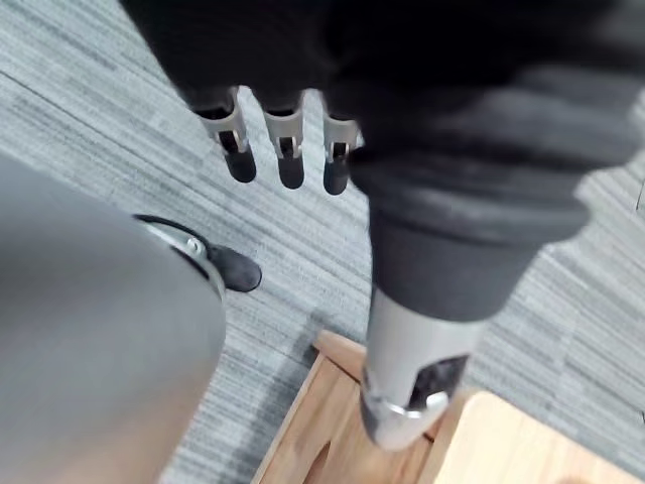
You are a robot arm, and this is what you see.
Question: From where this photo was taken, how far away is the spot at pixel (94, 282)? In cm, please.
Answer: 11.4cm

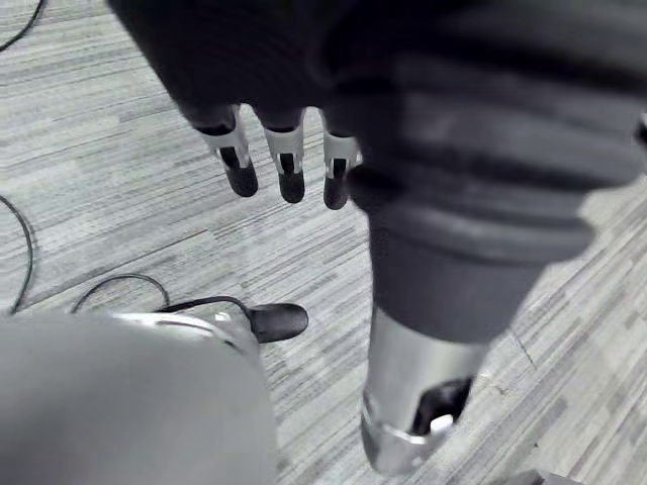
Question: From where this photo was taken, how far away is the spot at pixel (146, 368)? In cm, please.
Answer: 16.7cm

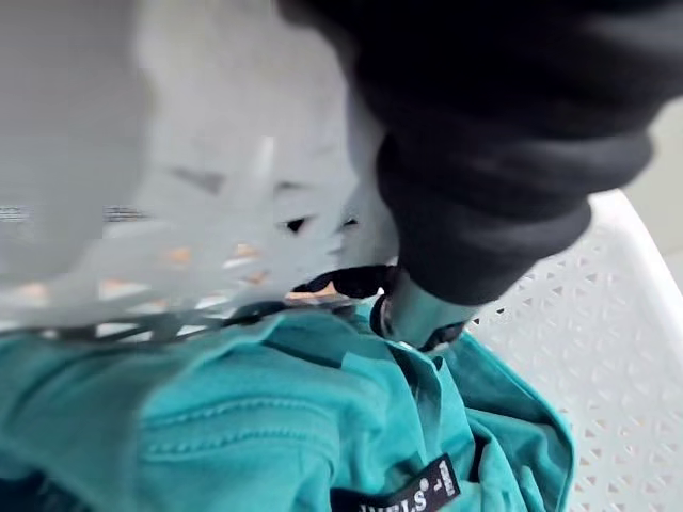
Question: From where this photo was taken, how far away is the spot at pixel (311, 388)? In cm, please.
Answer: 9.6cm

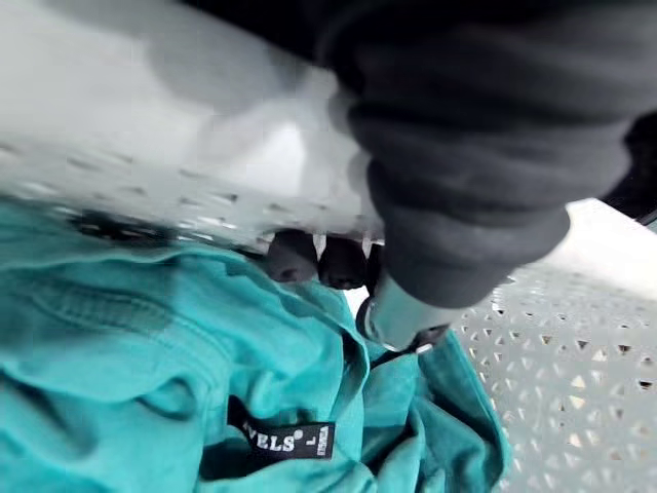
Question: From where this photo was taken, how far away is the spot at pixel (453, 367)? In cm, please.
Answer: 19.2cm

